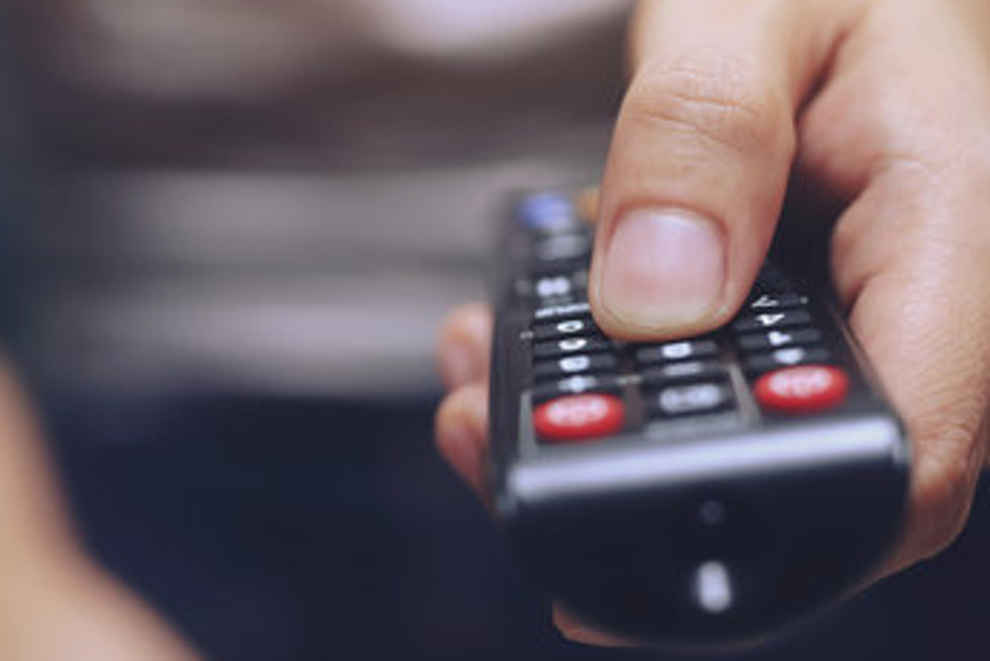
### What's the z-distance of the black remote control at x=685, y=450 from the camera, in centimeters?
Roughly 26.2 cm.

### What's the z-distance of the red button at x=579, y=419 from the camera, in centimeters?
Roughly 27.5 cm.

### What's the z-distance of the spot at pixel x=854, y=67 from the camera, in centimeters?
Roughly 31.3 cm.

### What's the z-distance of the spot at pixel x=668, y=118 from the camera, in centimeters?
Roughly 29.4 cm.

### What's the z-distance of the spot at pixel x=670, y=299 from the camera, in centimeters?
Roughly 29.5 cm.

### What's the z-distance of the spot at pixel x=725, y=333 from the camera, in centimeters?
Roughly 29.7 cm.

